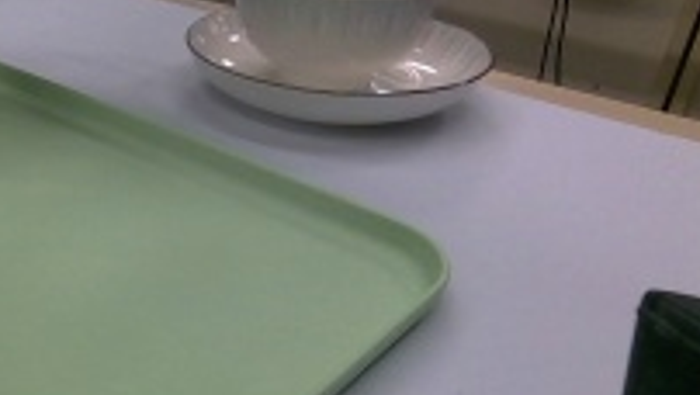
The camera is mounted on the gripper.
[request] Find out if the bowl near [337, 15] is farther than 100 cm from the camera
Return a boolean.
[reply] False
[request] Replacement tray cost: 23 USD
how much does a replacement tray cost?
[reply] A replacement tray costs 23 USD.
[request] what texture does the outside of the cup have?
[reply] fine vertical ridges
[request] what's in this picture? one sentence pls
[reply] A light green tray sits on a pale tabletop near a white cup on a dark-rimmed saucer, with part of a dark object at the lower right edge.
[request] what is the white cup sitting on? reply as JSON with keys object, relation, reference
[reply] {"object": "white cup", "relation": "on", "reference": "saucer"}
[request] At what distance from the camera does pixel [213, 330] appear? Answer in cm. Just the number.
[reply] 25.0
